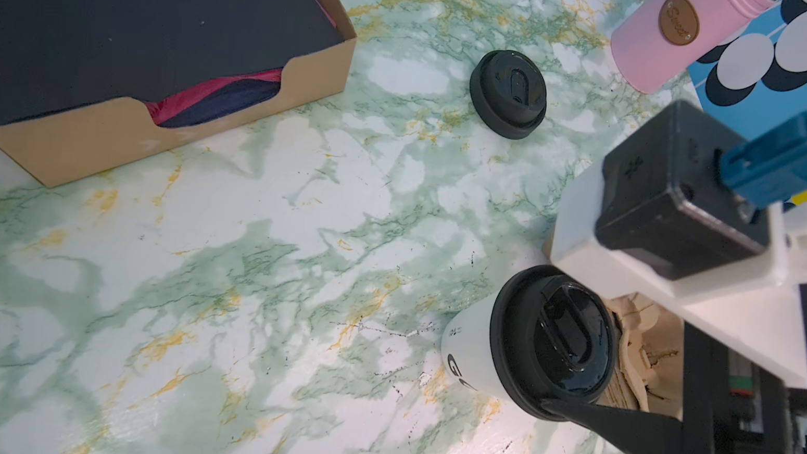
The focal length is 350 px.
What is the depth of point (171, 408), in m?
0.214
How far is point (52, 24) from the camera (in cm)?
18.5
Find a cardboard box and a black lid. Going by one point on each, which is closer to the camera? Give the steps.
Cardboard box: at (69, 144), depth ≈ 18.9 cm
Black lid: at (506, 79), depth ≈ 36.3 cm
Comparison: 18.9 < 36.3
Closer: cardboard box
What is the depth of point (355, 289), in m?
0.279
